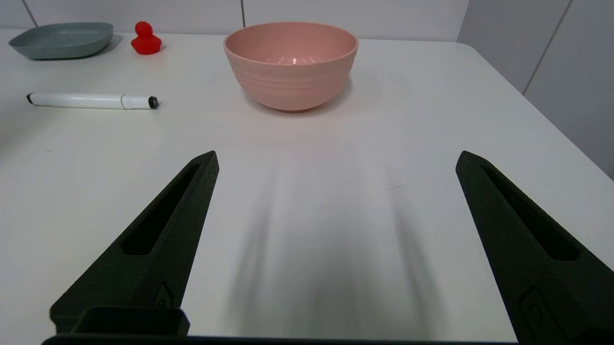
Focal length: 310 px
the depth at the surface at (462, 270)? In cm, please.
About 22.1 centimeters.

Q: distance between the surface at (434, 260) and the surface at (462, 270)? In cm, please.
They're about 2.1 centimeters apart.

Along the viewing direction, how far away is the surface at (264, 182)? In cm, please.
It's 29.3 centimeters away.

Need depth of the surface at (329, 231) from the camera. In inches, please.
9.8 inches from the camera.

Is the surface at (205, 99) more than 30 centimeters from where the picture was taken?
yes

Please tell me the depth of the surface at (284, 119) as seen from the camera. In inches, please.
About 14.7 inches from the camera.

